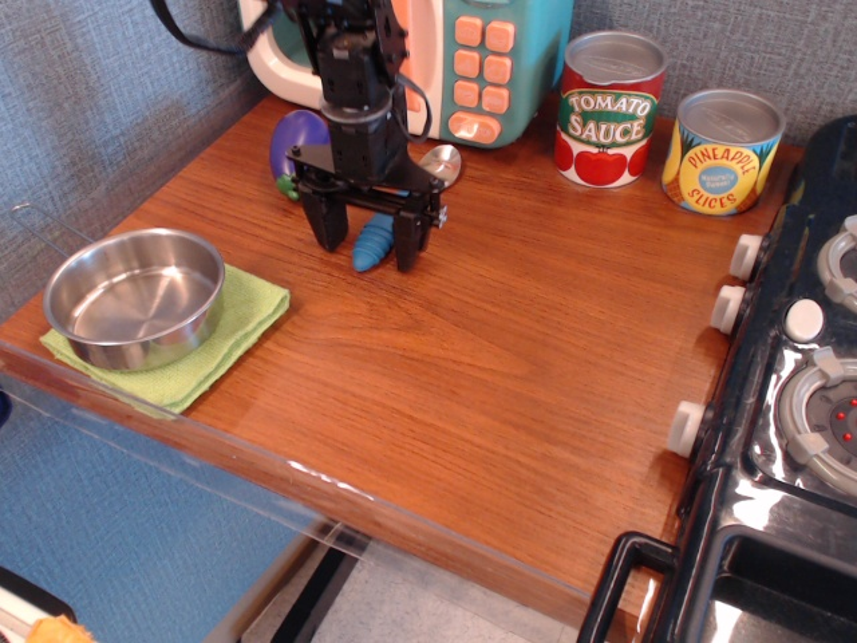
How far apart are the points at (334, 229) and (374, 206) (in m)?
0.05
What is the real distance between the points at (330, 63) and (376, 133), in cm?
4.7
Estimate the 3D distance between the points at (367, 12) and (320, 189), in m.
0.13
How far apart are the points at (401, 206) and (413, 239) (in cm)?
2.0
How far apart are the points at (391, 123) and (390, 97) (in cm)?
2.0
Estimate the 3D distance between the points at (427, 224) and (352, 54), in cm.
11.2
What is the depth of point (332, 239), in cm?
53.0
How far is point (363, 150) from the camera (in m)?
0.46
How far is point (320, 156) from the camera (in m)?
0.49
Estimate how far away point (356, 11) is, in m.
0.38
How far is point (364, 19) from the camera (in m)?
0.39
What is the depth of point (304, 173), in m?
0.50
